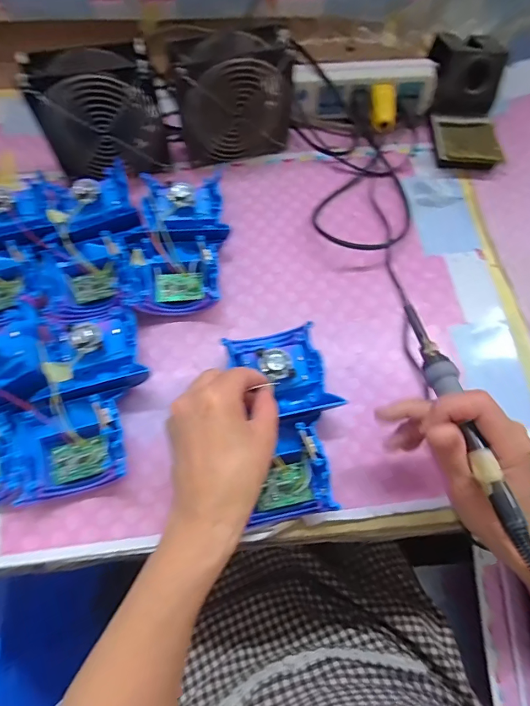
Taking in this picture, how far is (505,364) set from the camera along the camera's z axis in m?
0.40

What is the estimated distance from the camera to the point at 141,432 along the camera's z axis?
0.36 m

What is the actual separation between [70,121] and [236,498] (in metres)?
0.39

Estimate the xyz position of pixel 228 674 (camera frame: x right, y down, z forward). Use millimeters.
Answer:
(-37, 329, 435)

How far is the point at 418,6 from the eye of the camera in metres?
0.55

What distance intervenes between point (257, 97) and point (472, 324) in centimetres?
31.4

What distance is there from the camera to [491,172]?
497 millimetres

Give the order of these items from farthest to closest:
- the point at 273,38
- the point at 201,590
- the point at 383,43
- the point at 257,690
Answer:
the point at 383,43, the point at 273,38, the point at 257,690, the point at 201,590

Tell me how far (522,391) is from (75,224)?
0.45m

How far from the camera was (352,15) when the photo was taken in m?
0.55

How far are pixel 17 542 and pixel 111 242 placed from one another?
0.27 meters

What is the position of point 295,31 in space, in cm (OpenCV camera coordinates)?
(4.0, -43.0, 56.7)

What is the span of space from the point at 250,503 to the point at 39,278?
0.29 meters

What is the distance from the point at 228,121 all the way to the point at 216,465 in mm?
365

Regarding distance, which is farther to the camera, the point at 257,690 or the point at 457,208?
the point at 457,208

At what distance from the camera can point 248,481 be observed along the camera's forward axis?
272 millimetres

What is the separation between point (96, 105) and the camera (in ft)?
1.33

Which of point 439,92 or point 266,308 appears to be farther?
point 439,92

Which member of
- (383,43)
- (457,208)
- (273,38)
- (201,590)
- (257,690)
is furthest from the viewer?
(383,43)

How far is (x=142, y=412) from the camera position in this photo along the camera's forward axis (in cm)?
37.1

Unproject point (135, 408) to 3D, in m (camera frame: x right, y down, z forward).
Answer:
(-0.113, 0.048, 0.371)

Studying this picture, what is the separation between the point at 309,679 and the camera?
1.268 ft

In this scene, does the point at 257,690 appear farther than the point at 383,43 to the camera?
No
